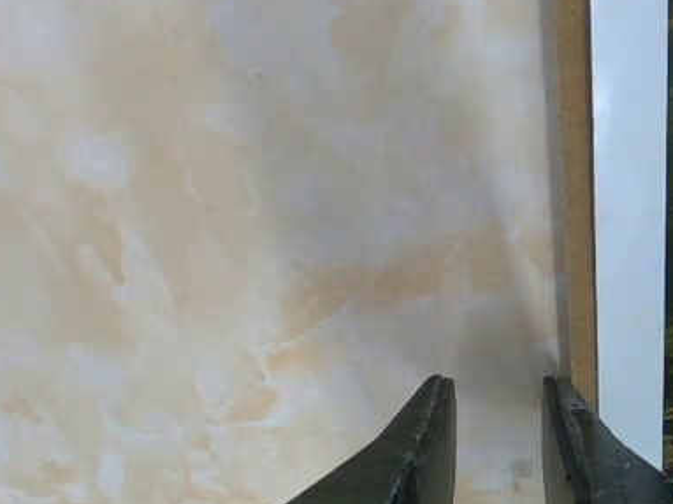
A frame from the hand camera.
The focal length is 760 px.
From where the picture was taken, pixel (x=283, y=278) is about 6.5 in away.
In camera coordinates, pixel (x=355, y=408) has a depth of 6.5 in.
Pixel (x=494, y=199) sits 5.5 in from the camera.
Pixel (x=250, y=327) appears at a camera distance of 6.8 in.
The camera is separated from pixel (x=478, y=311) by 5.8 in.
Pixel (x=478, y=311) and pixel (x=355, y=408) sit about 1.5 in from each other.
